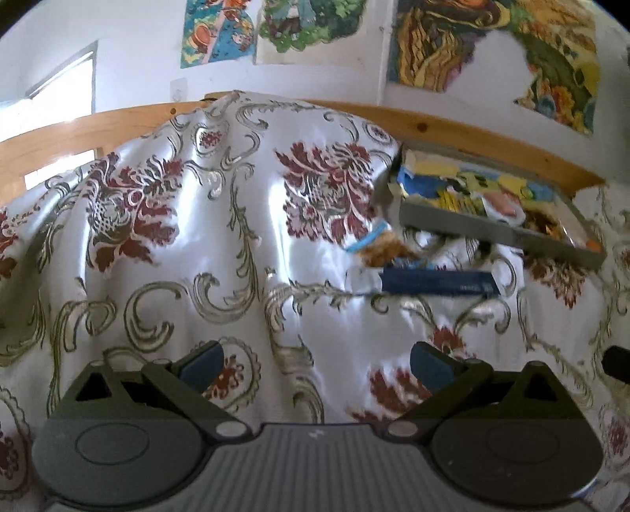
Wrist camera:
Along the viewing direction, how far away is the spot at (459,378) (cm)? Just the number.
8.5

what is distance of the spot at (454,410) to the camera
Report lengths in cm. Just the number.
6.7

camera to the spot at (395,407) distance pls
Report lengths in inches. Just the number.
7.8

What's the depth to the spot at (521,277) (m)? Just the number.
0.294

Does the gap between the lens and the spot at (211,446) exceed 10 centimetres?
no

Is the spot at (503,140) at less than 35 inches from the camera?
yes

